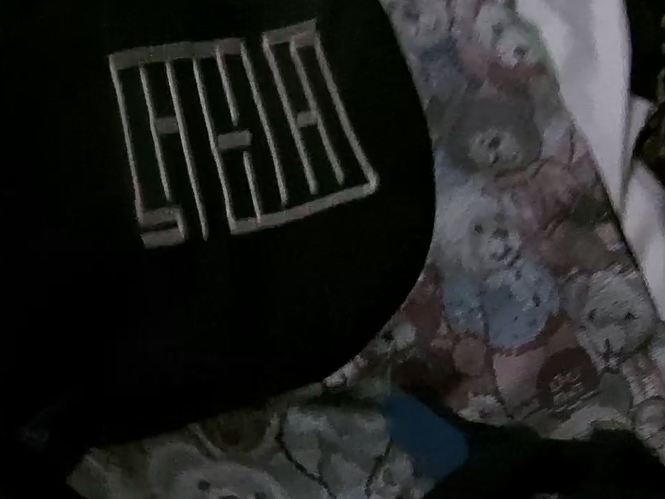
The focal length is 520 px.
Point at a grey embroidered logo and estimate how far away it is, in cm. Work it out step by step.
Position in the image: (186, 99)
Opposite edges: (127, 152), (346, 113)
Size in pixels = √((346 − 127)² + (152 − 113)²) = 222 px
Physical size ≈ 7.9 cm
Depth = focal length × physical size ÷ size in pixels = 520 × 7.9 ÷ 222 = 18.5 cm
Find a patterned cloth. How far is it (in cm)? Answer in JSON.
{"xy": [529, 321], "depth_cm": 15.6}
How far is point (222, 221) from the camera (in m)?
0.168
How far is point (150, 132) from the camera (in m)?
0.177
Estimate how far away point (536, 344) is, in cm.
15.4
